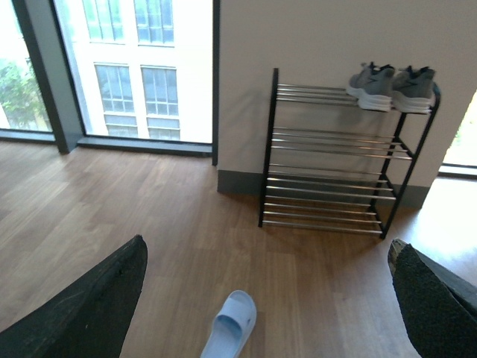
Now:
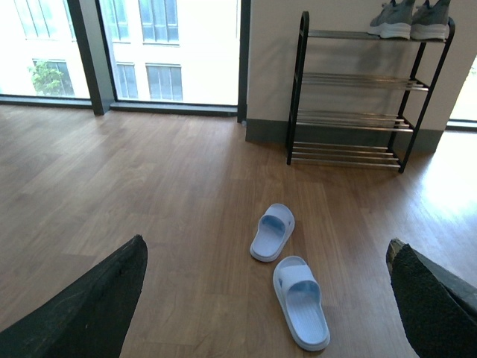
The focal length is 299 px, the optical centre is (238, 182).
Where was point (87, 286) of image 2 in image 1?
on the gripper
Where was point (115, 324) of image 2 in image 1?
on the gripper
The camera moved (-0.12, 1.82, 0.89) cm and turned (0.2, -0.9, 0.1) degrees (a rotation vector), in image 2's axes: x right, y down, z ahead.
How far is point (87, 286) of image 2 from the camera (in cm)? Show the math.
In image 1: it moves with the camera, so can't triangulate
Depth by eye ~ 7.3 cm
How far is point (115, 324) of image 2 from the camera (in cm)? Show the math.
In image 1: it moves with the camera, so can't triangulate
Depth by eye ~ 8.1 cm
